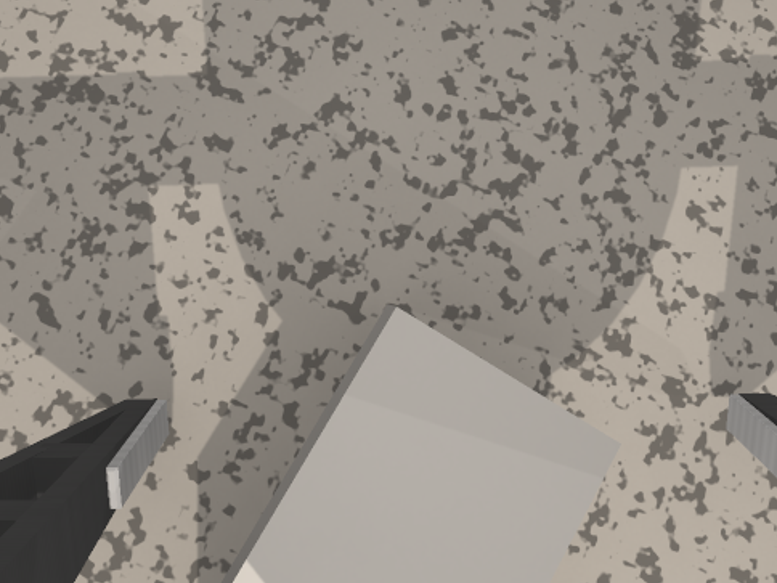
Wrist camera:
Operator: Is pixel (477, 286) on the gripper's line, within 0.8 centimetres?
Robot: no
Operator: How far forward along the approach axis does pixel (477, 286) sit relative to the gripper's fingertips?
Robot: about 1.1 centimetres
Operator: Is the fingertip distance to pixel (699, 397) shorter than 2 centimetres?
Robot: no
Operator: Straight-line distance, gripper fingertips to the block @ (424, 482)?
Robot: about 2.6 centimetres
